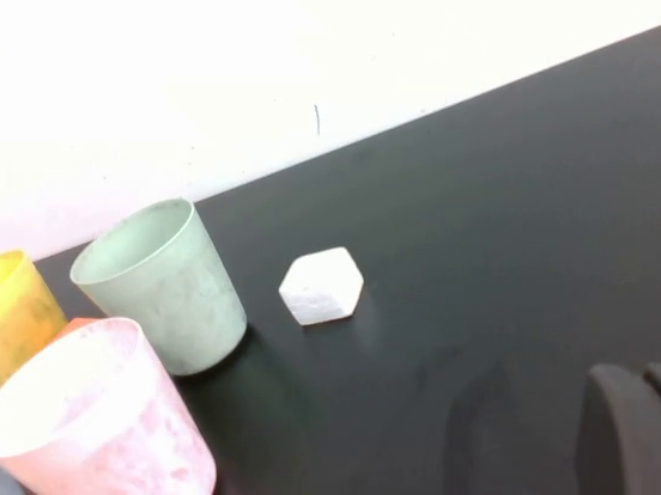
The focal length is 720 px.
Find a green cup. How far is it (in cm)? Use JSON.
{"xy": [164, 286], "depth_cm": 38.9}
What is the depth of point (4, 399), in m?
0.328
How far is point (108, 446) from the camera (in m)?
0.287
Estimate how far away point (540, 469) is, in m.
0.264
